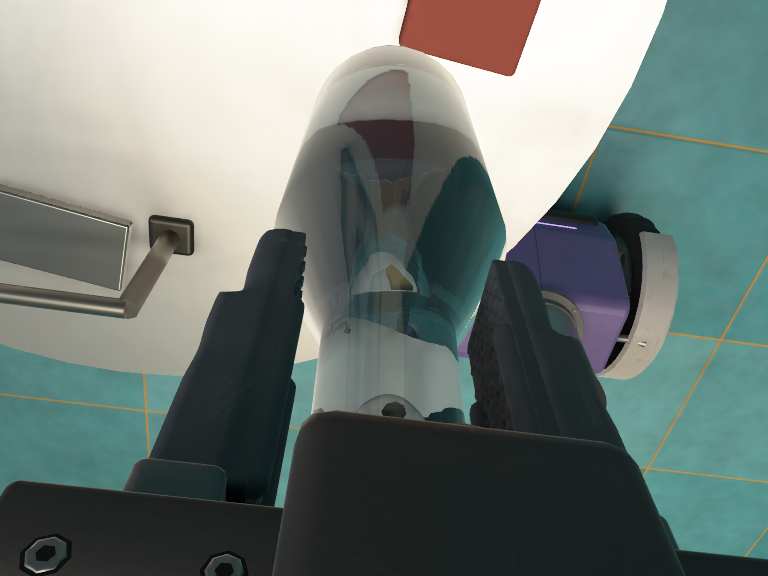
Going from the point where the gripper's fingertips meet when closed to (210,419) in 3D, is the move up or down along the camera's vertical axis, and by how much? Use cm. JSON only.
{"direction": "down", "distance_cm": 1.9}

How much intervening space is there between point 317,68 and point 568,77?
216mm

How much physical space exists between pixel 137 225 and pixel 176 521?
0.596 metres

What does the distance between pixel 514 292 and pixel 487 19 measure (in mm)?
414

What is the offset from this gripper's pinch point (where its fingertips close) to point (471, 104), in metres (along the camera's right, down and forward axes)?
(0.075, -0.163, 0.392)

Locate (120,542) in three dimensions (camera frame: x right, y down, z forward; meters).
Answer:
(-0.027, 0.027, 0.065)

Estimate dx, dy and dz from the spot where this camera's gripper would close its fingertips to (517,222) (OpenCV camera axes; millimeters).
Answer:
(129, -65, 454)

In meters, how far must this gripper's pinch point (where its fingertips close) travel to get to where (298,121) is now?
0.434

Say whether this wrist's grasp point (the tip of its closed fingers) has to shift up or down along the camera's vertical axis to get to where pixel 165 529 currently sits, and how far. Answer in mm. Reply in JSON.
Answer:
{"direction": "down", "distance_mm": 25}

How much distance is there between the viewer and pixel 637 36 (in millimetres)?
519

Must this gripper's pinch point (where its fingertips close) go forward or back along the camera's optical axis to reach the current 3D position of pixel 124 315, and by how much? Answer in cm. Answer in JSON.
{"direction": "forward", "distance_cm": 34.9}

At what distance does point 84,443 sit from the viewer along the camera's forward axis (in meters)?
1.853

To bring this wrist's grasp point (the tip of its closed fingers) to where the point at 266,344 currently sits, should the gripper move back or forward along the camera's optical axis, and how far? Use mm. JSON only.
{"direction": "back", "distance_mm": 47}

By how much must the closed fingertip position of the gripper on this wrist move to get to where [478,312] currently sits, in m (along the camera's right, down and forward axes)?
(0.022, 0.005, 0.001)

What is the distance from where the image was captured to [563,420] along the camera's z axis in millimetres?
106

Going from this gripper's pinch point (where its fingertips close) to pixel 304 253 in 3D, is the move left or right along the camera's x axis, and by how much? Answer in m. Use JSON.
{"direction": "left", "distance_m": 0.020}

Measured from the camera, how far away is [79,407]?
1.774m

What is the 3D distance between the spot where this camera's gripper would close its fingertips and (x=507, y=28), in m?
0.407

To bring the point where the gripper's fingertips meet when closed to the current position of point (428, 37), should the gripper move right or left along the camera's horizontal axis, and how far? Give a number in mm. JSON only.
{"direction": "right", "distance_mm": 34}

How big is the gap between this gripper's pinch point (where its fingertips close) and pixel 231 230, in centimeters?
48.8
